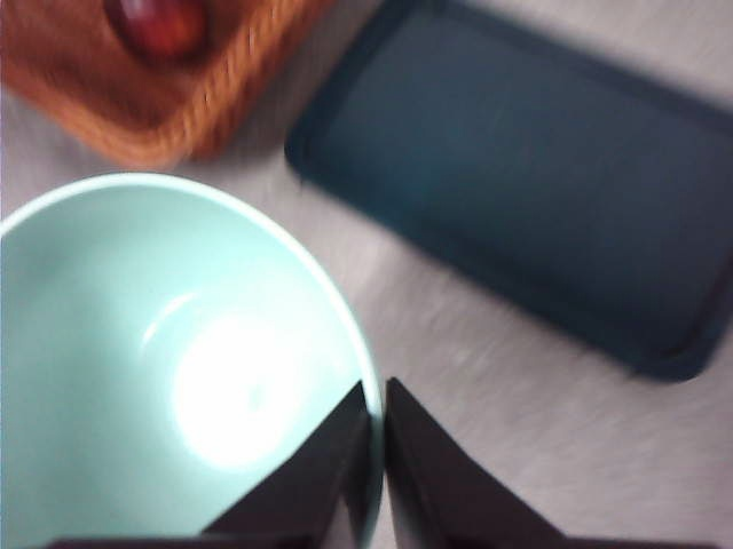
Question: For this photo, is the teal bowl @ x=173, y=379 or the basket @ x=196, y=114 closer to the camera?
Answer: Going with the teal bowl.

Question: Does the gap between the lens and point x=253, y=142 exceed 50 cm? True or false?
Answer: false

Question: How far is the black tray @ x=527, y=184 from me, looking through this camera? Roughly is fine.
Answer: I'd say 30 cm.

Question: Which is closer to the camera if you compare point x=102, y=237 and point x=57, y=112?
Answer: Point x=102, y=237 is closer.

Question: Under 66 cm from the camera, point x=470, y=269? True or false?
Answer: true

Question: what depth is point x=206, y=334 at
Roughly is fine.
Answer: Approximately 17 cm.

